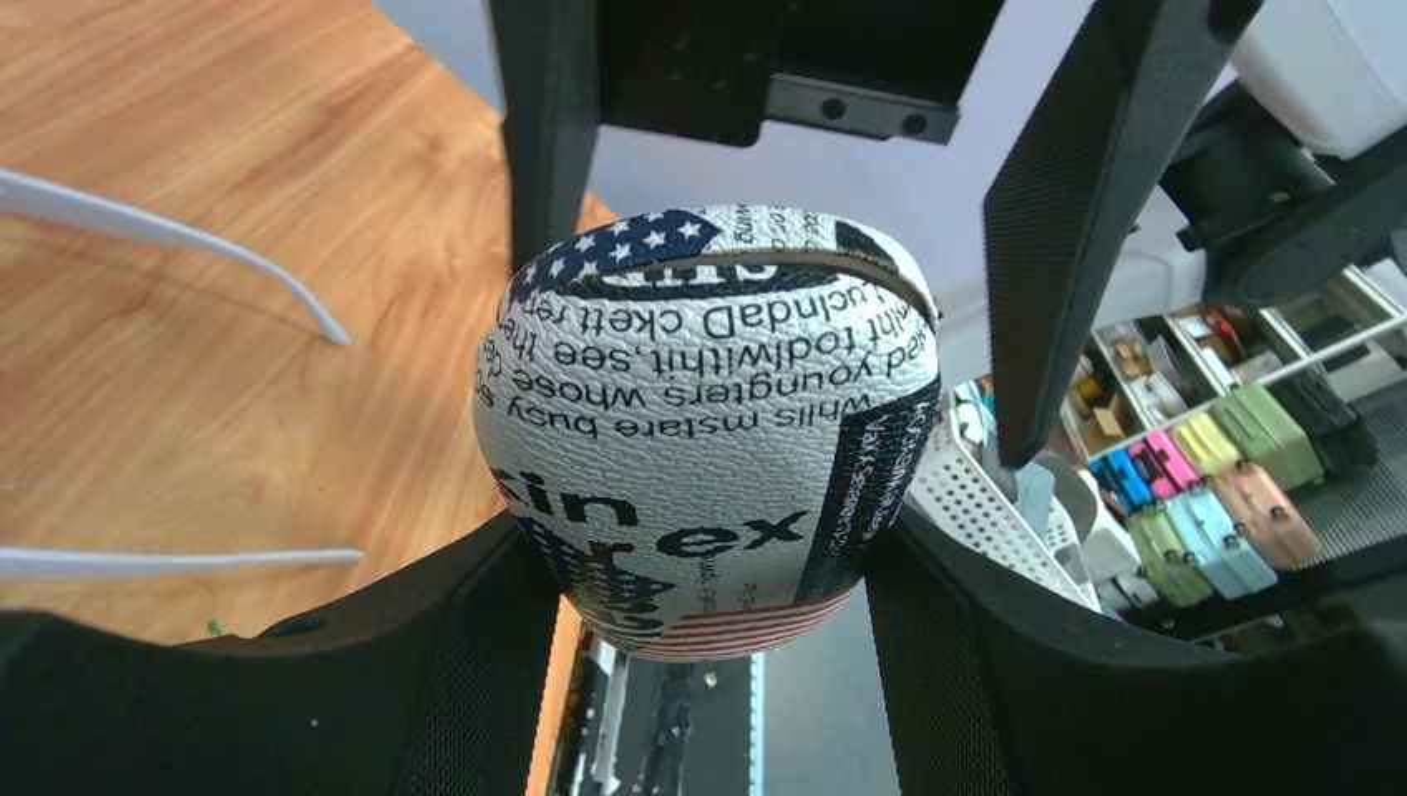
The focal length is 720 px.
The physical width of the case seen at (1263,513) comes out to 0.27 m.
